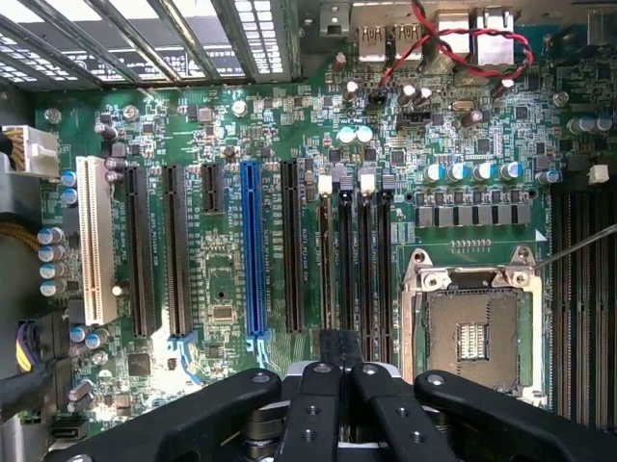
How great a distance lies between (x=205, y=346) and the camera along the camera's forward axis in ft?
0.687

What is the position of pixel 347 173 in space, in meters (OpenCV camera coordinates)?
(0.021, -0.033, 0.203)

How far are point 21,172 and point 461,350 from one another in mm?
243

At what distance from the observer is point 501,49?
0.566 feet

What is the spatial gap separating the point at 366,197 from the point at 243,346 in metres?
0.105

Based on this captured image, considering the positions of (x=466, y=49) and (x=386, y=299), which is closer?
(x=466, y=49)

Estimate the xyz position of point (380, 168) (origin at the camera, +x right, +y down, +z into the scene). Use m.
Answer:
(0.039, -0.036, 0.204)

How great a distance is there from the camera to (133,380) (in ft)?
0.689

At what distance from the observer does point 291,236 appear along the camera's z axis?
202 mm

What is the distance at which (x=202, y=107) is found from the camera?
0.203m

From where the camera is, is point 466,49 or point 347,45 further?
point 347,45

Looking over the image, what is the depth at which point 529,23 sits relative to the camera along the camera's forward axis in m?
0.186

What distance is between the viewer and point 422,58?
0.613ft

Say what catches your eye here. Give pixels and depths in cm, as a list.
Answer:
- processor socket [473,332]: 20.6 cm

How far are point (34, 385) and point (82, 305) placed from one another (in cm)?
5.8

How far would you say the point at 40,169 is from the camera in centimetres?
18.9

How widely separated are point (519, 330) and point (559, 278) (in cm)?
3.6
